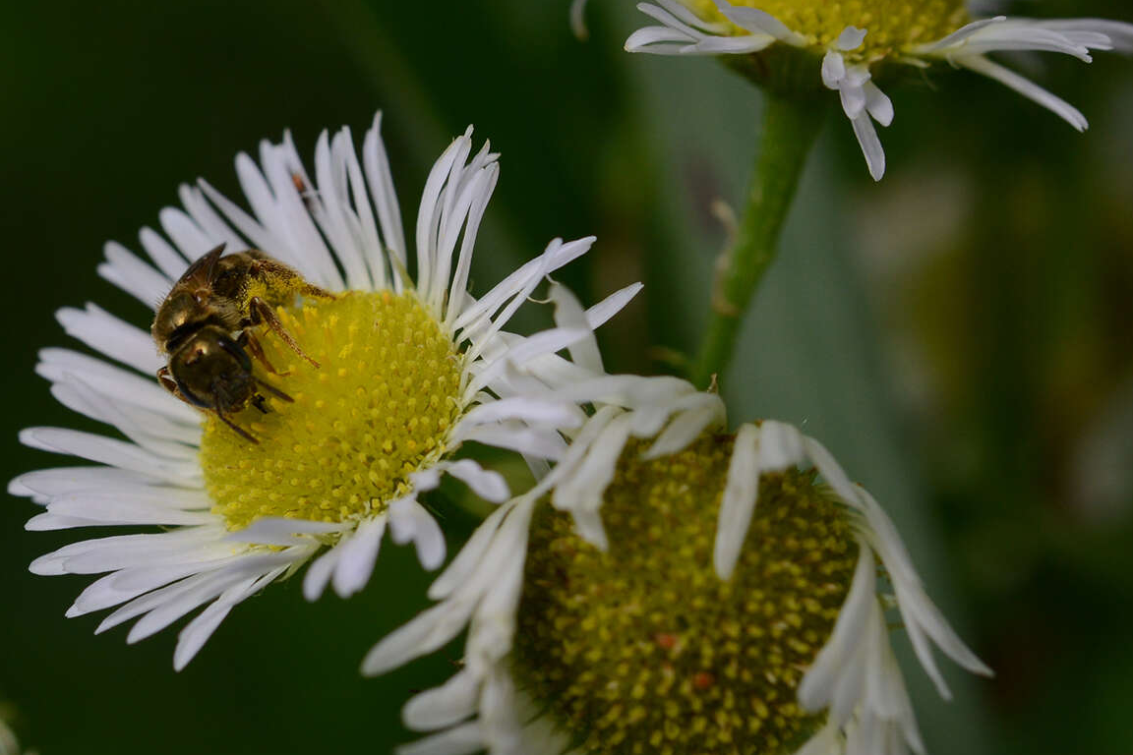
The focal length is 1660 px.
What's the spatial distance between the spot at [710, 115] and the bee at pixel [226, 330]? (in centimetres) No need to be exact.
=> 2cm.
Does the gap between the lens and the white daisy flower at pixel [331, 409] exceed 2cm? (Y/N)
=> Y.
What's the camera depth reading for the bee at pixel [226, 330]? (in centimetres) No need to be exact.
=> 4cm.
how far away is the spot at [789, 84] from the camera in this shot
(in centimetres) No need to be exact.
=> 4cm.
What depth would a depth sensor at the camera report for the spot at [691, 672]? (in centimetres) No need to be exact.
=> 4cm.
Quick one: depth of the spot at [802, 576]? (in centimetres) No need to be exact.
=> 4cm.
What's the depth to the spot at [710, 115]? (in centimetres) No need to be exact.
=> 6cm.
